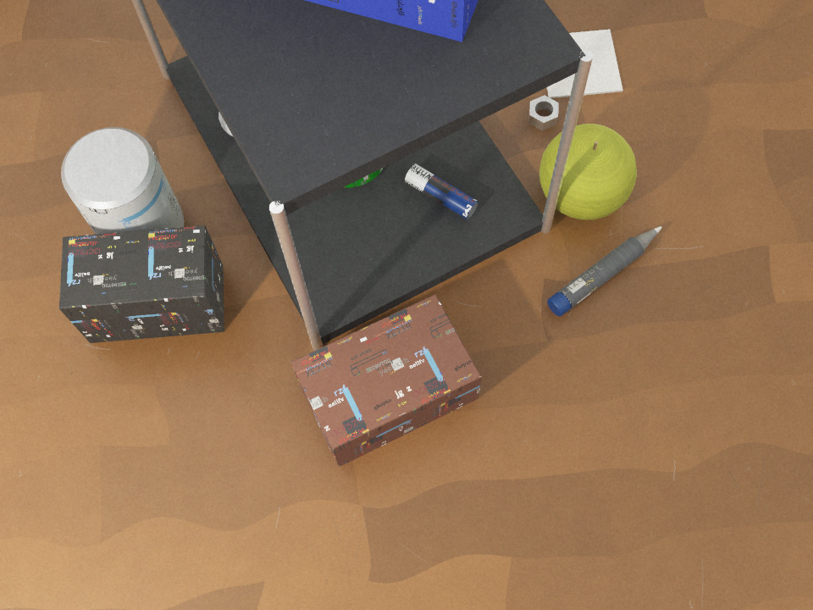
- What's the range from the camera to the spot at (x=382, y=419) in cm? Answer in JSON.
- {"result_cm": 76.1}
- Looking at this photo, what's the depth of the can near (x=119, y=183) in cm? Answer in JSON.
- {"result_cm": 78.4}
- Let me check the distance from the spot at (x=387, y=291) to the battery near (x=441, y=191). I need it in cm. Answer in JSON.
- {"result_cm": 9.8}
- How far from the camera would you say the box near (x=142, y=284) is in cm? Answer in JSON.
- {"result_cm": 78.5}
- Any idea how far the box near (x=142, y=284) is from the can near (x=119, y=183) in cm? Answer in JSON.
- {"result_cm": 8.0}
